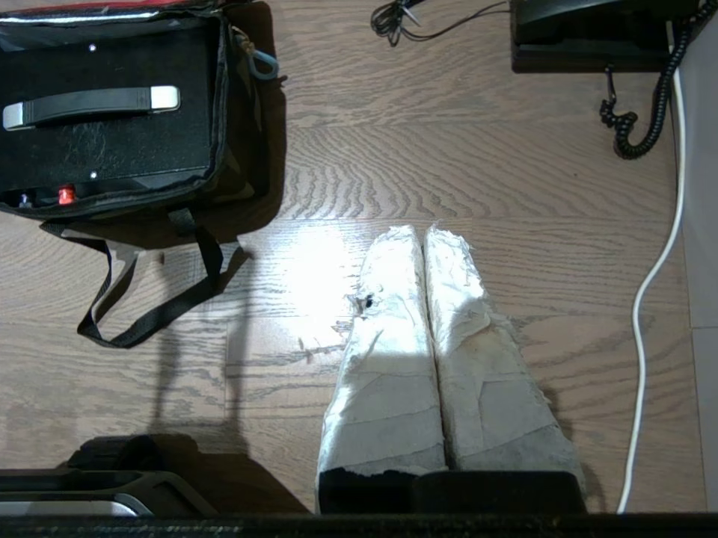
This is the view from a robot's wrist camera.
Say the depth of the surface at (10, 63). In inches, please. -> 22.1 inches.
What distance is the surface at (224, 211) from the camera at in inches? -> I'd estimate 26.5 inches.
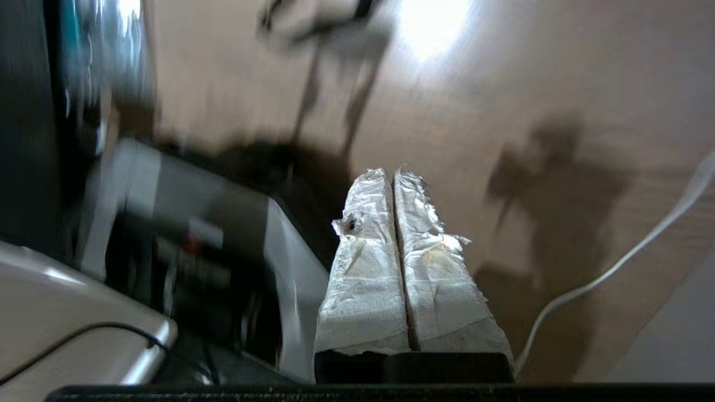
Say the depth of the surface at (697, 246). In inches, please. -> 20.9 inches.
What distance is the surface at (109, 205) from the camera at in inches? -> I'd estimate 21.1 inches.
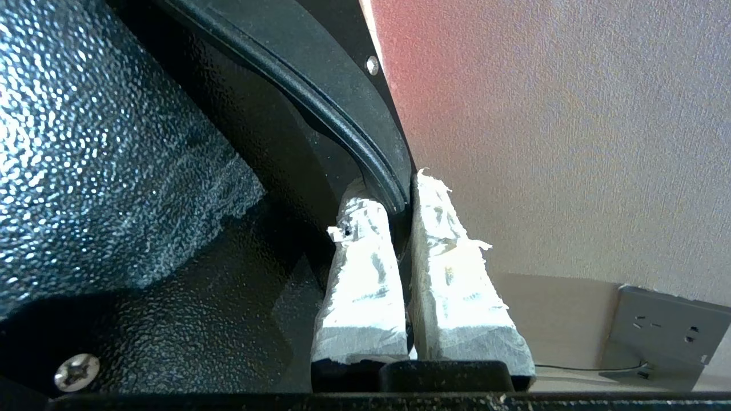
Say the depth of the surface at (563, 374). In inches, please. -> 20.4 inches.
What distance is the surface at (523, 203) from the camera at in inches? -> I'd estimate 15.3 inches.
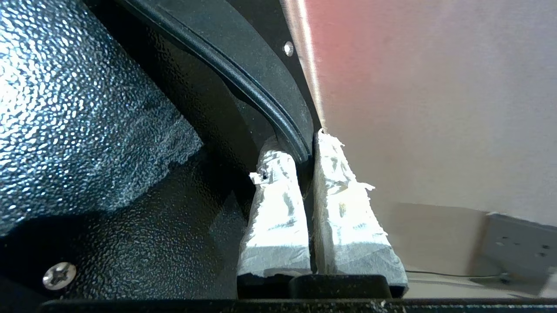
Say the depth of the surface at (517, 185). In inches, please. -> 13.8 inches.
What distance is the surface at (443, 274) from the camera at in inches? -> I'd estimate 20.5 inches.
